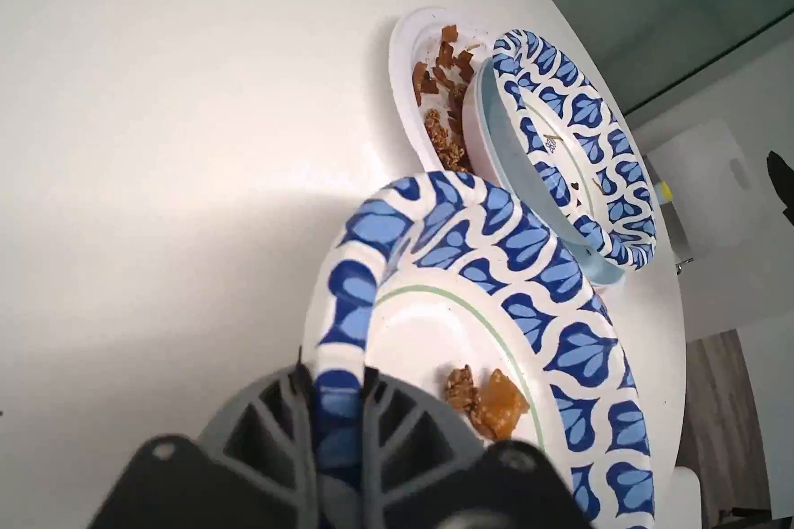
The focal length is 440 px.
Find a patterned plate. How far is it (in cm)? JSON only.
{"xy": [579, 151], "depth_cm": 35.1}
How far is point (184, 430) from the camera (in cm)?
13.8
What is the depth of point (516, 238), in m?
0.18
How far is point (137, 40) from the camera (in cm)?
18.3
